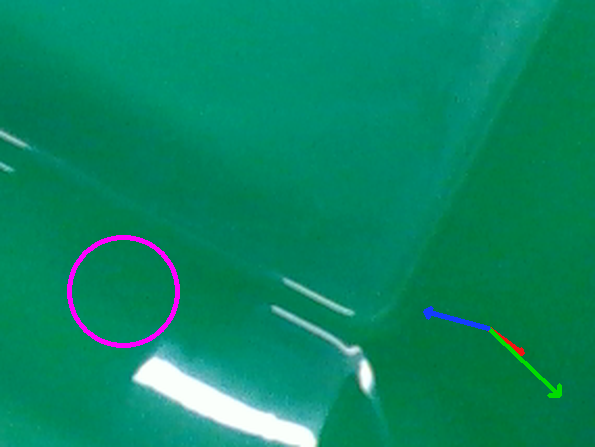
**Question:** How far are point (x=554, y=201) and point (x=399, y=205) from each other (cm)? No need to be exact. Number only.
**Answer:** 6

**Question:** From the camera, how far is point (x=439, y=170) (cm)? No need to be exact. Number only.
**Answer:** 29

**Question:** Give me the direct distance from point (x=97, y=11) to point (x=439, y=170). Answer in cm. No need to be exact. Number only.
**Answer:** 9

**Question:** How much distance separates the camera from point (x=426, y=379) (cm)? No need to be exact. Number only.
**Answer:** 24

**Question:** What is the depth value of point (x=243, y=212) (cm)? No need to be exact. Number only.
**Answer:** 29

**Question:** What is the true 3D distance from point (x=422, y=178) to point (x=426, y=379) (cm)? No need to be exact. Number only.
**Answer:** 6

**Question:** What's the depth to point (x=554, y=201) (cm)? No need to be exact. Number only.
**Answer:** 23

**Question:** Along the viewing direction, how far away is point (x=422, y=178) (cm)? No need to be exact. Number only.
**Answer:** 29

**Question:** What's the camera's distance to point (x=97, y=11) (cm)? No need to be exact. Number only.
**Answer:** 29

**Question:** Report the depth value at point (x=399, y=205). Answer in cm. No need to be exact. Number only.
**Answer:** 29

